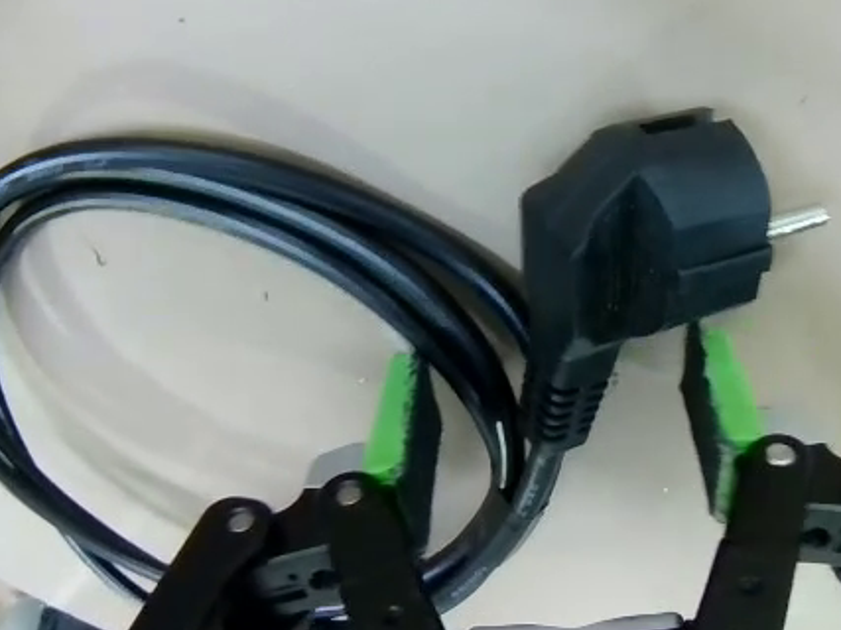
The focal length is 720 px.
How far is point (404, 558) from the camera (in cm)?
8.8
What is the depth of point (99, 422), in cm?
18.4
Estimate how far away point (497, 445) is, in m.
0.148
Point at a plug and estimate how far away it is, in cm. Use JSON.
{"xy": [650, 229], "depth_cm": 10.9}
